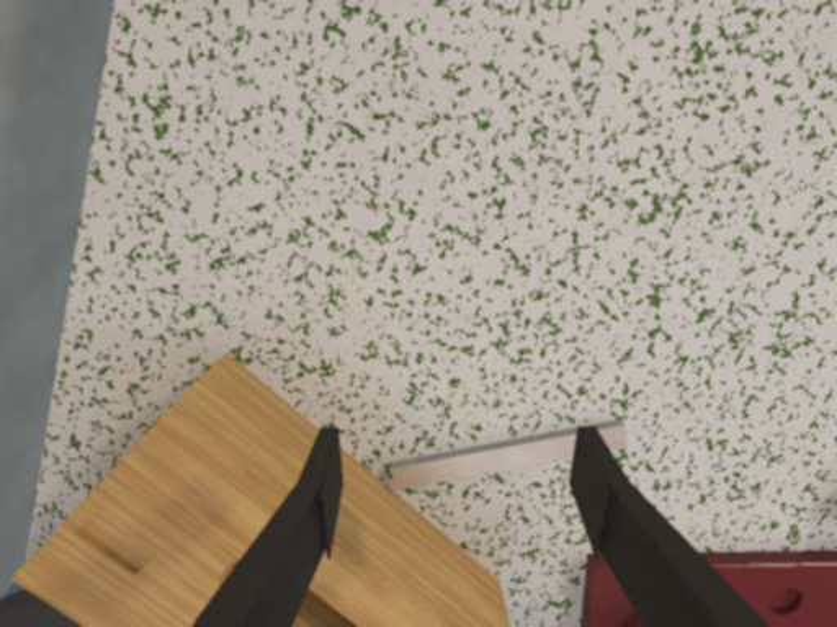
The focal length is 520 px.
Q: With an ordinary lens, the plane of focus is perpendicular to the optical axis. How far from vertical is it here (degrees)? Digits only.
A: 75
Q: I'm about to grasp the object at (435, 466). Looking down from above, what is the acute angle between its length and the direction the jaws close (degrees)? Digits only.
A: 11
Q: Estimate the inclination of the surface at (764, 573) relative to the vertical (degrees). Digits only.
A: 89
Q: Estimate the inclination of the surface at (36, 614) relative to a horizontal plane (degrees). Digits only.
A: 0
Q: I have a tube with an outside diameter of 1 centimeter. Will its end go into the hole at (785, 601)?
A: yes
